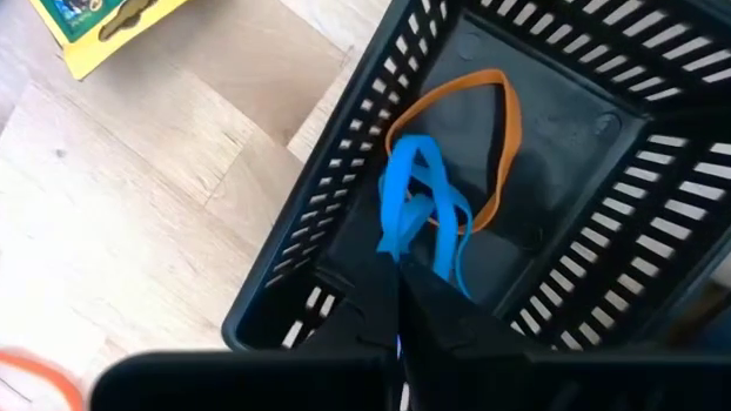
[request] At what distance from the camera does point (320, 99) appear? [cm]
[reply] about 16.0 cm
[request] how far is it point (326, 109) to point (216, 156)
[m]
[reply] about 0.054 m
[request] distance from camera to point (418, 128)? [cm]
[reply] about 15.6 cm
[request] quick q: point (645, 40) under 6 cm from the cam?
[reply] nope
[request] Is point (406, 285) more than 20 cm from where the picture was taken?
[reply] nope
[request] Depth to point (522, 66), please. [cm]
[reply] about 14.6 cm
